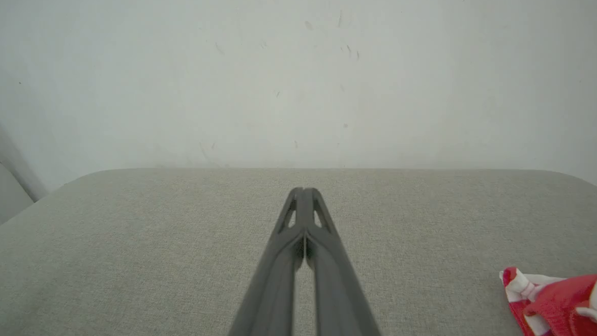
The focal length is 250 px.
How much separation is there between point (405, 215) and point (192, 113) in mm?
556

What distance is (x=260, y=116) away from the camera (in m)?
0.62

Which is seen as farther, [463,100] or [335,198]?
[463,100]

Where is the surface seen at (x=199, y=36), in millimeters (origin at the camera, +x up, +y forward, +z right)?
(283, 538, -215)

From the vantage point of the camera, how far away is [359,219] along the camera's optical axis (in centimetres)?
34.5

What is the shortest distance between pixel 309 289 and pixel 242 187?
0.796 feet

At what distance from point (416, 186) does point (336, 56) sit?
0.990 ft

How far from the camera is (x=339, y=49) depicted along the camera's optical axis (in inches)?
19.70

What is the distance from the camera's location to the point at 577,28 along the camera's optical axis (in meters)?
0.40

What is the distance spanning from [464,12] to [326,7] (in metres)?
0.25

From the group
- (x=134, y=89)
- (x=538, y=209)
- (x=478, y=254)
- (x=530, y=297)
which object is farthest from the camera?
(x=134, y=89)

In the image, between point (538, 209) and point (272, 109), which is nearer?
point (538, 209)

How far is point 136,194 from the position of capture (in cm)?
46.5

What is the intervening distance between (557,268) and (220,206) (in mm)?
430

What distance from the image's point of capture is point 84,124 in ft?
2.42

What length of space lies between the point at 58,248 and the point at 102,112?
0.48 m

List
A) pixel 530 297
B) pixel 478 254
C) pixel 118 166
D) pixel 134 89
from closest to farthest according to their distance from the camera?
pixel 530 297
pixel 478 254
pixel 134 89
pixel 118 166

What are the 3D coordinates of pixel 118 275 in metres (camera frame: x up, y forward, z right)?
(-0.126, 0.298, -0.212)

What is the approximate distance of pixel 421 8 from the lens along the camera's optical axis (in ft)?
1.43

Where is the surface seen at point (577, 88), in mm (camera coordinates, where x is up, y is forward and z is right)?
(158, 454, 559)

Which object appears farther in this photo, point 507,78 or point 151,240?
point 507,78

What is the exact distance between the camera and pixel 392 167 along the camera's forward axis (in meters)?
0.62

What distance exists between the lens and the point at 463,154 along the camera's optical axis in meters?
0.57
